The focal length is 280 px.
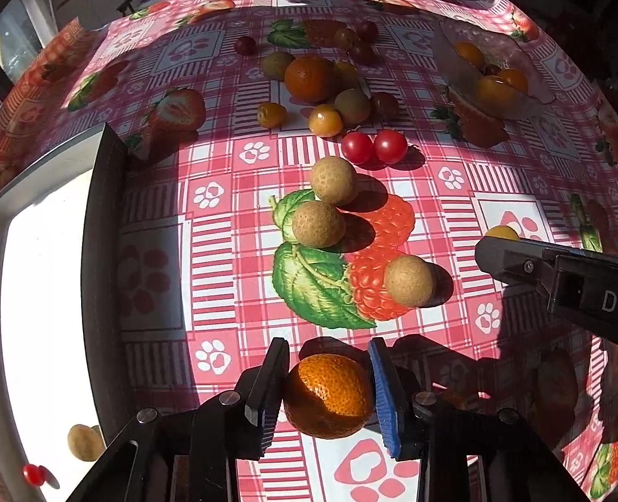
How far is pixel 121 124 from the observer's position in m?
0.19

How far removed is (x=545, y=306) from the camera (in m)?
0.14

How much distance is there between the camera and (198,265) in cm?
14.8

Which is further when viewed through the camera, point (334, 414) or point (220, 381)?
point (220, 381)

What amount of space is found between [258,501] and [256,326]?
0.337 feet

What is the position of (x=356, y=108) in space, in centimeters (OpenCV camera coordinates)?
(2.9, -9.3, 16.3)

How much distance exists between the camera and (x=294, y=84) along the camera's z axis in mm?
168

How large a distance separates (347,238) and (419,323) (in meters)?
0.06

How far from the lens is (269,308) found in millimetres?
141

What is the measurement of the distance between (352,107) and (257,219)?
9.4cm

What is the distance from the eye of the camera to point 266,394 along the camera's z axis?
7.9cm

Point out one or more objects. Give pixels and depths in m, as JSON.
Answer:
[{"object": "orange mandarin", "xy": [329, 395], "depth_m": 0.089}, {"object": "red checked tablecloth", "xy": [244, 114], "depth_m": 0.184}, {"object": "metal tray", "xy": [103, 218], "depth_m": 0.137}]

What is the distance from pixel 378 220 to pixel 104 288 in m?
0.16

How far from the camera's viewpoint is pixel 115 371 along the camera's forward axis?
4.61 inches

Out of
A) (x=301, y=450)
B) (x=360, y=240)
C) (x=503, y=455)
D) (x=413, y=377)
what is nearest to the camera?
(x=503, y=455)

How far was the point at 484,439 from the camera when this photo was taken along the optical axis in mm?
53

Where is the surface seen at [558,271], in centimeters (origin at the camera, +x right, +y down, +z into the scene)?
(7.3, 0.4, 5.8)

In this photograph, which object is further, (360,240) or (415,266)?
(360,240)
